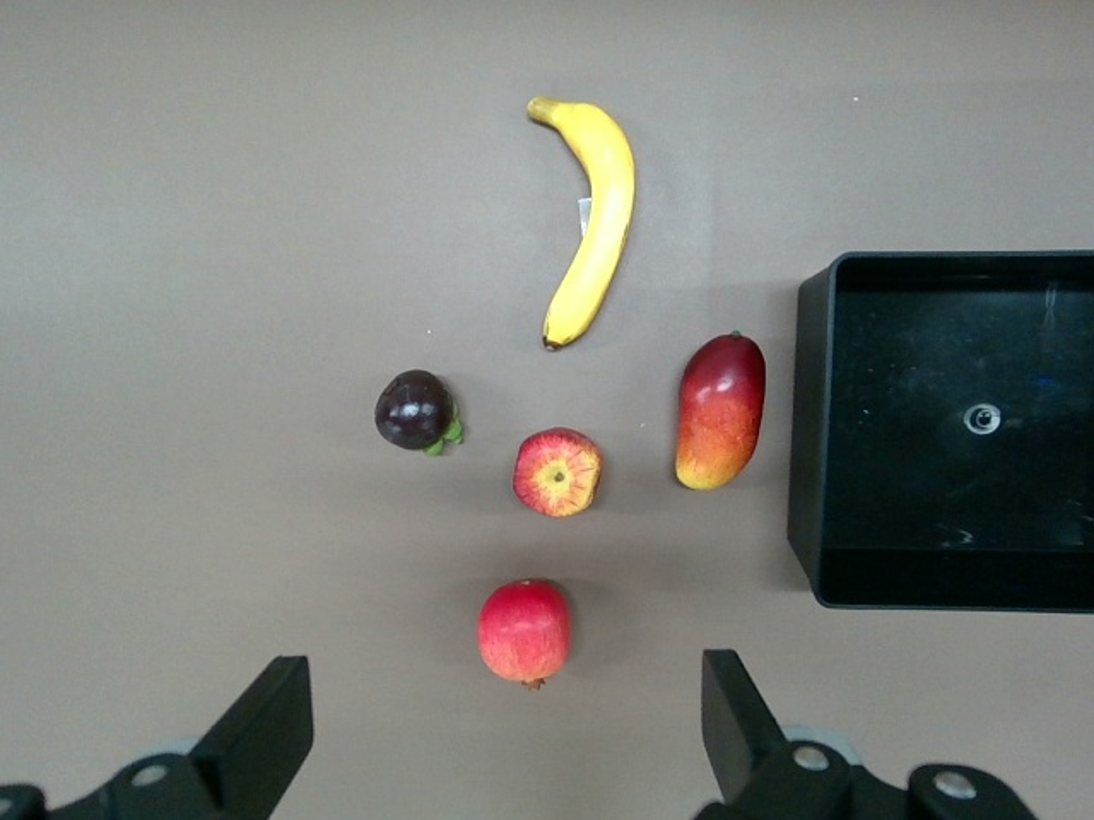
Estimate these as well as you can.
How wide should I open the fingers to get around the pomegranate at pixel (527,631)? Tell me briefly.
roughly 2.9 in

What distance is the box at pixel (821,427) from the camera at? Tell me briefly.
Roughly 16.6 in from the viewpoint.

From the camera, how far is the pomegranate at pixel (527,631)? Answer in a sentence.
That's 19.9 in.

